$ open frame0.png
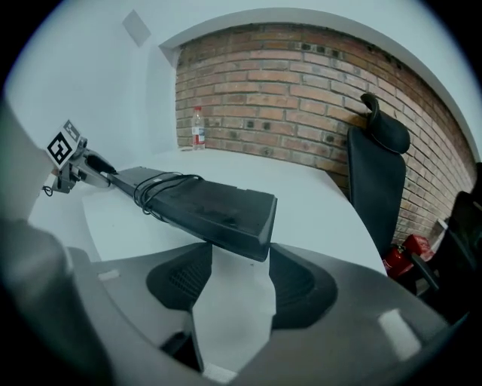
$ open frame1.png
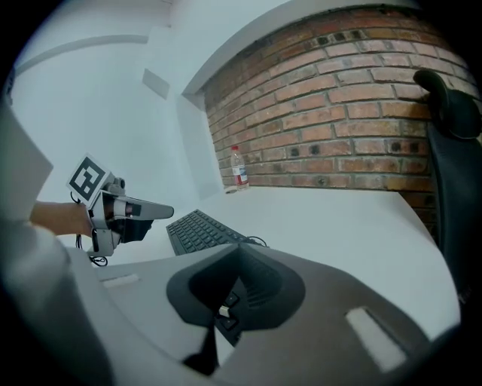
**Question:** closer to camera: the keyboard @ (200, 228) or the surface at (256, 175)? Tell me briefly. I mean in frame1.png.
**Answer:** That's the keyboard @ (200, 228).

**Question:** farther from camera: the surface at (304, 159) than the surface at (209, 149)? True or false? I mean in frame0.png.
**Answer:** false

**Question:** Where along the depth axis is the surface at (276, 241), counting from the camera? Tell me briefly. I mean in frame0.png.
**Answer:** The depth is 14.4cm.

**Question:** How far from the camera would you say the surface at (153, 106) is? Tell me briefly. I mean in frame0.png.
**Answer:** The camera is 46.7cm from the surface at (153, 106).

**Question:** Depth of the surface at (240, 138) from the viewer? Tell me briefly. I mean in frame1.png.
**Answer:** I'd estimate 56.6cm.

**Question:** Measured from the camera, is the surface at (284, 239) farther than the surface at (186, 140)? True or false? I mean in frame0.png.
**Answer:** false

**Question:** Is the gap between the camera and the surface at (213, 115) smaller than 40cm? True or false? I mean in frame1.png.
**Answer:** false

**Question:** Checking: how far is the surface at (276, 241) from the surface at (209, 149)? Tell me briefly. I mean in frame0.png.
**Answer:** I get 61.4cm.

